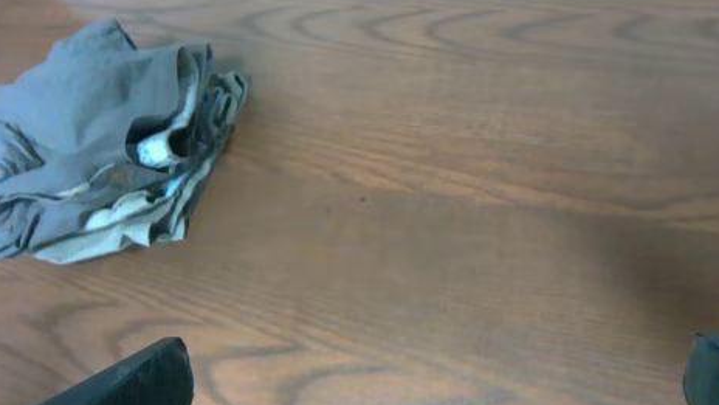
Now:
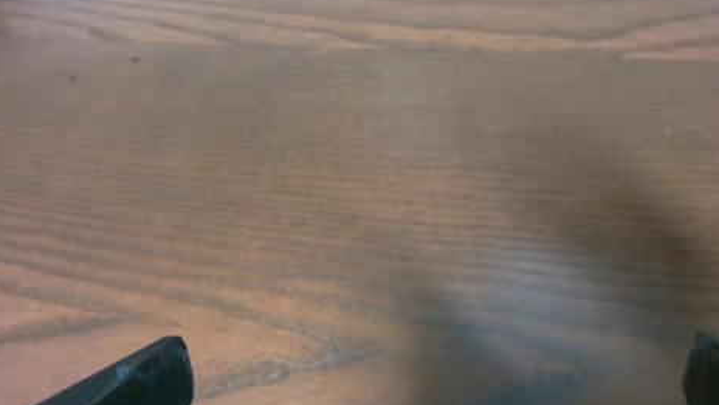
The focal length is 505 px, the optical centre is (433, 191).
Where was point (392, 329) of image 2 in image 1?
[522, 387]
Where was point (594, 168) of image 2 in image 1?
[634, 303]
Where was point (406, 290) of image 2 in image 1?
[528, 367]
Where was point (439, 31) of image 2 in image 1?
[547, 194]
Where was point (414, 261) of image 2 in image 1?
[532, 351]
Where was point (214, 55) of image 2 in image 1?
[410, 200]
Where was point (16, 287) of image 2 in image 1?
[329, 344]
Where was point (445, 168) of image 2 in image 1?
[549, 295]
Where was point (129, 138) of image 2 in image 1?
[370, 257]
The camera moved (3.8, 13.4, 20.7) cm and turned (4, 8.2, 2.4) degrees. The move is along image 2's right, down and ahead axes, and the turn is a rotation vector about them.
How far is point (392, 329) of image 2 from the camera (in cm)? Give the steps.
Same point in image 1: (522, 387)
Lens distortion: small
With the camera's turn undone = (522, 387) rotated by (-4, -8.2, -2.4) degrees = (459, 423)
Parallax in y = 423 - 329 = 94 px
Pixels from centre = 423 - 191 = 232 px
Depth = (focal length × move down - pixels from centre × move ahead) / parallax = (505 × 13.4 - 232 × 20.7) / 94 = (6767 - 4802.4) / 94 = 1964.6 / 94 = 20.9 cm
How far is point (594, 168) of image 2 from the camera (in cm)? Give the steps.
Same point in image 1: (634, 303)
Lens distortion: small
With the camera's turn undone = (634, 303) rotated by (-4, -8.2, -2.4) degrees = (562, 328)
Parallax in y = 328 - 168 = 160 px
Pixels from centre = 328 - 191 = 137 px
Depth = (focal length × move down - pixels from centre × move ahead) / parallax = (505 × 13.4 - 137 × 20.7) / 160 = (6767 - 2835.9) / 160 = 3931.1 / 160 = 24.6 cm
